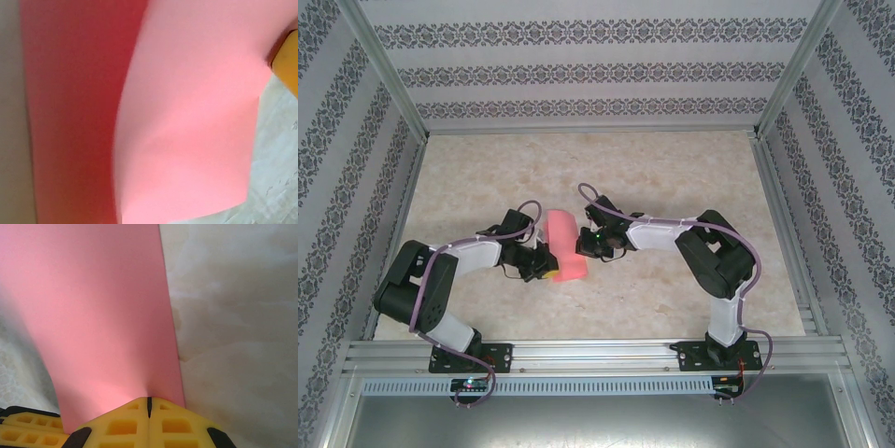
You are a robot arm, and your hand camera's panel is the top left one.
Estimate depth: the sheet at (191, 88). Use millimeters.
97

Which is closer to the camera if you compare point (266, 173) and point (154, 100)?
point (154, 100)

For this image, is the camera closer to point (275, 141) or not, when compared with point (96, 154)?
Nope.

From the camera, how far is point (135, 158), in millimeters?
94

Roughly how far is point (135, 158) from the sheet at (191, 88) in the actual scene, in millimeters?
26

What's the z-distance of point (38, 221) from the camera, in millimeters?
81

